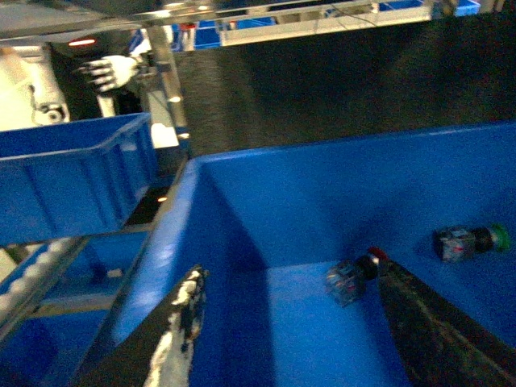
If motion from the red button near column 355, row 278's position to the green button near column 472, row 240's position continued one more equal step, would it end up to the left or right of the green button near column 472, row 240?

Right

Which way would a fan aimed from the green button near column 472, row 240 at the red button near column 355, row 278 push the air, left or right as seen by the camera?

Left

